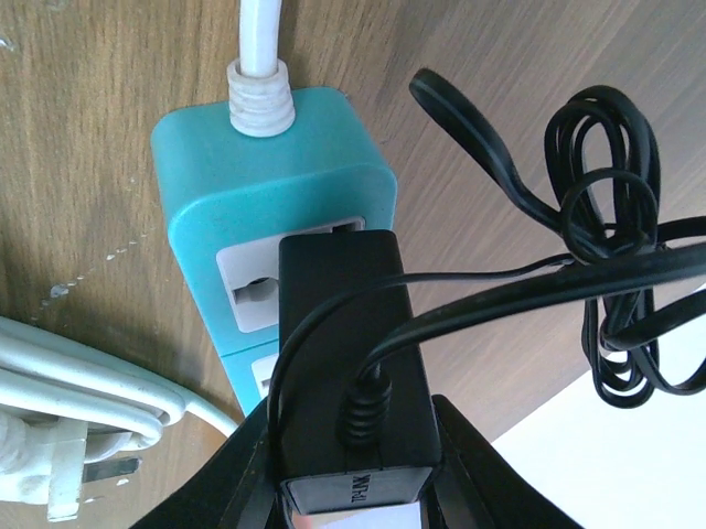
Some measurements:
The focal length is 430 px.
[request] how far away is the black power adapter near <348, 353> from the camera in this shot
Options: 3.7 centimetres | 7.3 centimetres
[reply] 7.3 centimetres
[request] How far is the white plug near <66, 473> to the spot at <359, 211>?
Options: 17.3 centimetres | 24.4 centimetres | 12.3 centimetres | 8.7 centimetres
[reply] 12.3 centimetres
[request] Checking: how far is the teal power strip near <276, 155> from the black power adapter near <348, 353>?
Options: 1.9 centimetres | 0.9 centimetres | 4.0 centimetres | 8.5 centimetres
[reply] 4.0 centimetres
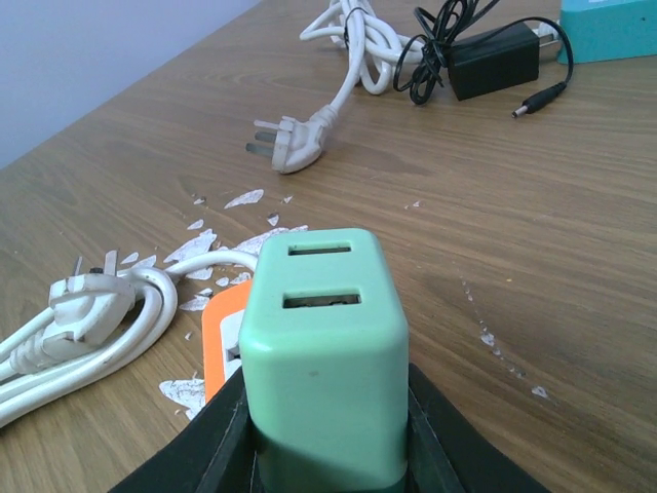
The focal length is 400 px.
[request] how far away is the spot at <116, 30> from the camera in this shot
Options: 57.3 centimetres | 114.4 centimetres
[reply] 57.3 centimetres
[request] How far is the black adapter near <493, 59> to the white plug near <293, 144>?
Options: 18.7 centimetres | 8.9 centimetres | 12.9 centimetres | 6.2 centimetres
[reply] 12.9 centimetres
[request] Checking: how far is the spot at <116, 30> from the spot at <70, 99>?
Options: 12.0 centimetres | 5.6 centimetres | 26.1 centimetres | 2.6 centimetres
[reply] 12.0 centimetres
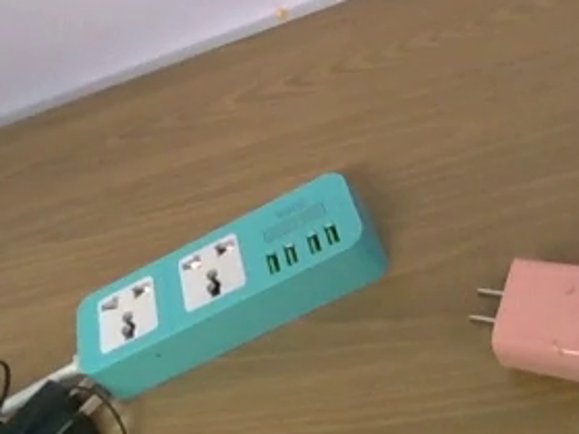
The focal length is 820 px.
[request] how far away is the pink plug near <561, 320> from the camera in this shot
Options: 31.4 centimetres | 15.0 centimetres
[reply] 31.4 centimetres
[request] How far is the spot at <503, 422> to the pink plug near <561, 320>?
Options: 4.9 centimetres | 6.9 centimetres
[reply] 4.9 centimetres
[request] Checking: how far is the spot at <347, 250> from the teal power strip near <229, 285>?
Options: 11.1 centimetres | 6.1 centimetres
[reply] 6.1 centimetres
